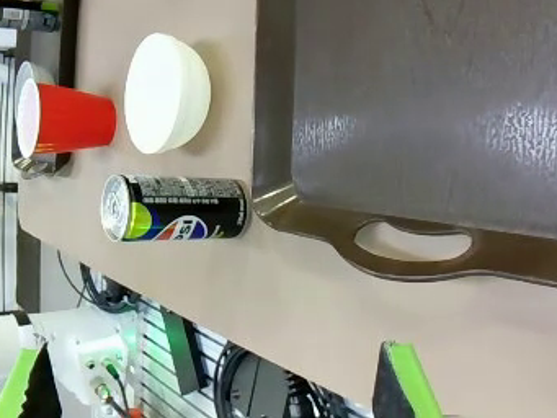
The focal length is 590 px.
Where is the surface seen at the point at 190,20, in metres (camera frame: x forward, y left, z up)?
(0.569, 0.086, 0.189)

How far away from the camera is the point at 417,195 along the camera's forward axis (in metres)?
0.363

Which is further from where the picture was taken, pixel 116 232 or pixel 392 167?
pixel 116 232

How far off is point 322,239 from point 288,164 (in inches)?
3.26

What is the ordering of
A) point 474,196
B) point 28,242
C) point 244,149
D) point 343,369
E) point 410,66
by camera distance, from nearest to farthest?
point 474,196 < point 410,66 < point 343,369 < point 244,149 < point 28,242

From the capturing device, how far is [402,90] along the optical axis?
1.200 feet

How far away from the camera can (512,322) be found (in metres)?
0.314

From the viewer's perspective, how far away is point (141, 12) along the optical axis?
0.654 m

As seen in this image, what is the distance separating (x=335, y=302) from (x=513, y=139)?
7.09 inches

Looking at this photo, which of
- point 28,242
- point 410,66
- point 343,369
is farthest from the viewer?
point 28,242

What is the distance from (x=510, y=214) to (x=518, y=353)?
7.7 cm

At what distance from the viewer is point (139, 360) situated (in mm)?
990

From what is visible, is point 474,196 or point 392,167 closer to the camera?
point 474,196

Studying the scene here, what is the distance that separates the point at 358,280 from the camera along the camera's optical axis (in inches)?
15.98

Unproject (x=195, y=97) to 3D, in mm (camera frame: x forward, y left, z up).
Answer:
(511, 72, 98)

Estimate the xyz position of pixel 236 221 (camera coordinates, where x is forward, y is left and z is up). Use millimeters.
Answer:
(493, 35, -10)

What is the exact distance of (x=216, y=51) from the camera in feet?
1.747

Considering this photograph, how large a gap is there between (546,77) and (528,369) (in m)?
0.158

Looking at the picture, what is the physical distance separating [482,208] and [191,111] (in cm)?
28.2

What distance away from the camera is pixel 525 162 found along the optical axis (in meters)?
0.302

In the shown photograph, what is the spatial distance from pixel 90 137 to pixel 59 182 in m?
0.227

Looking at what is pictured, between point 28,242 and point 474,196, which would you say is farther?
point 28,242

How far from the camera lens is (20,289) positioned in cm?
403.6
